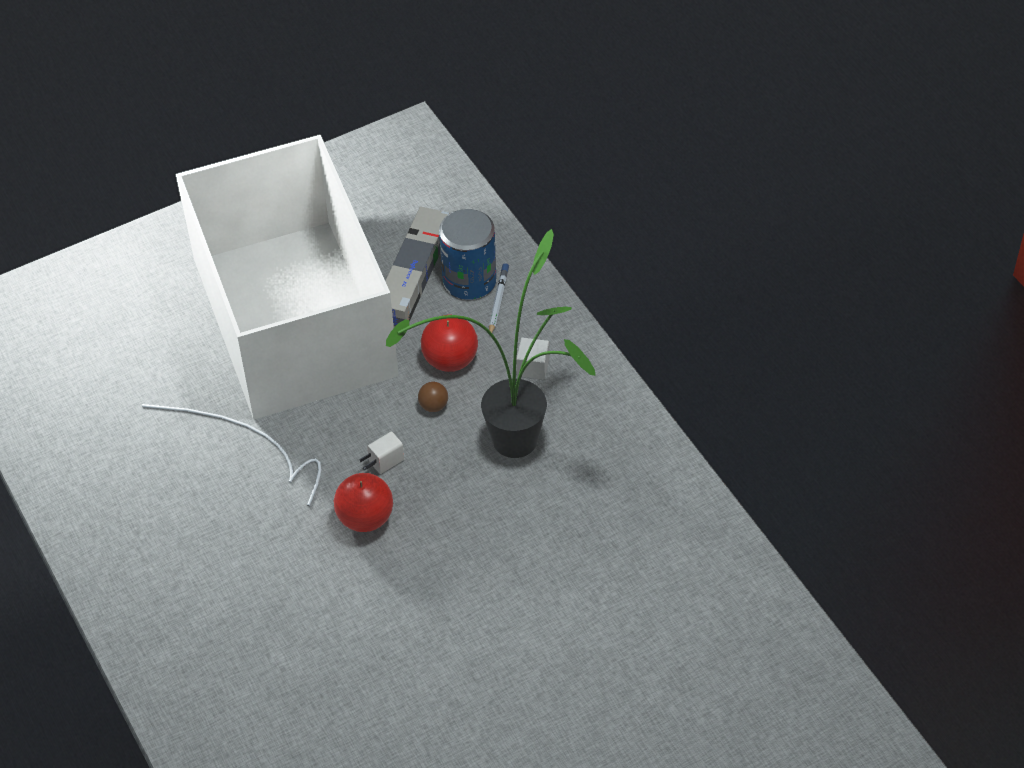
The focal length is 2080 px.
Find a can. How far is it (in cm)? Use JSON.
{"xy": [468, 254], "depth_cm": 275.6}
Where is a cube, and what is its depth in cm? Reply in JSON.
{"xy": [538, 364], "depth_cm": 272.2}
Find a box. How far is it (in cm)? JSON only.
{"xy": [414, 263], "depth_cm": 282.7}
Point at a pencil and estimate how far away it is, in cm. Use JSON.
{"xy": [498, 297], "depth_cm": 282.5}
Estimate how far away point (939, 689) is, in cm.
326.3
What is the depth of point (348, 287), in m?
2.849
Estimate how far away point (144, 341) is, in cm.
280.1
